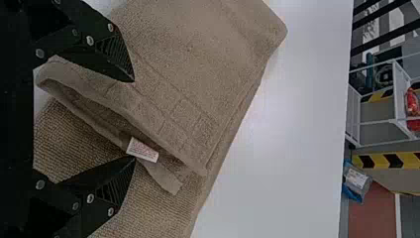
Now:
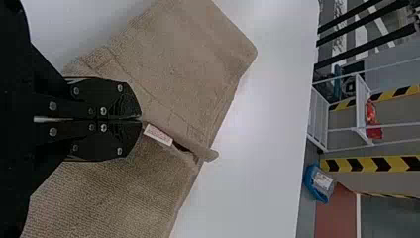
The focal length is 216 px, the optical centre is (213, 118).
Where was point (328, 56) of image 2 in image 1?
[358, 43]
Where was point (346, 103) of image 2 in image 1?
[381, 94]
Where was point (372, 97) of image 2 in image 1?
[414, 86]
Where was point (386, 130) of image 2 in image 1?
out of view
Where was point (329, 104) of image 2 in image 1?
[361, 96]
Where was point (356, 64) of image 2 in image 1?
[391, 51]
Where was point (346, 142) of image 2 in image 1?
[382, 136]
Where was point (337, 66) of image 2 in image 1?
[369, 54]
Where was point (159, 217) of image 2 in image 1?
[175, 222]
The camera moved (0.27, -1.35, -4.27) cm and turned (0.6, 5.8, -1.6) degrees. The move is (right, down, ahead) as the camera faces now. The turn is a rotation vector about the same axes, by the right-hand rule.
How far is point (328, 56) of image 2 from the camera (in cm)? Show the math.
In image 1: (358, 43)
Lens distortion: small
Without the rotation = (358, 43) rotated by (-0.6, -5.8, 1.6) degrees = (330, 53)
Shift in y = 53 - 56 = -3 px, too small to triangulate
Estimated depth ≈ 269.7 cm
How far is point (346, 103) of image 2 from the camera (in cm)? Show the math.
In image 1: (381, 94)
Lens distortion: small
Without the rotation = (381, 94) rotated by (-0.6, -5.8, 1.6) degrees = (349, 102)
Shift in x = 349 - 346 = 3 px, too small to triangulate
Estimated depth ≈ 217.8 cm
